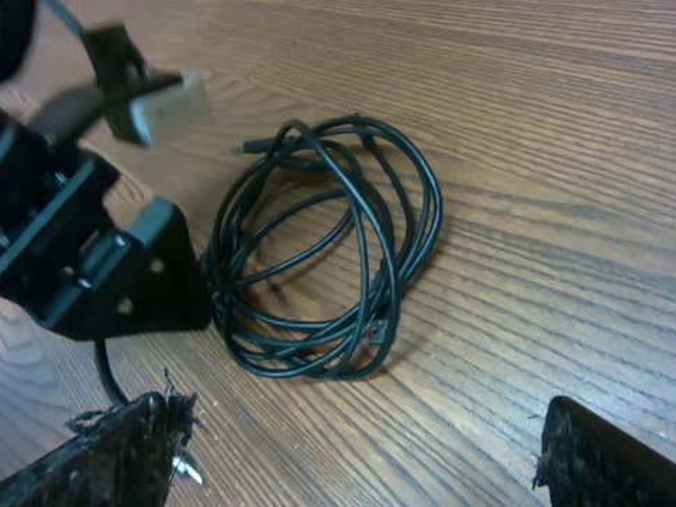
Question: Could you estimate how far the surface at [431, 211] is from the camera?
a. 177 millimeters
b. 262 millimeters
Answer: b

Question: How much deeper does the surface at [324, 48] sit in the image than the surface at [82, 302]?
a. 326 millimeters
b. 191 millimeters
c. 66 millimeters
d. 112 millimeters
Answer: b

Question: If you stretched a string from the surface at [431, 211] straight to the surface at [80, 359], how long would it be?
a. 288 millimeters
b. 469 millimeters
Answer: a

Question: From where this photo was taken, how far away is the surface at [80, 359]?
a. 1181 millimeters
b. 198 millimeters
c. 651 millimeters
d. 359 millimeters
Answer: d

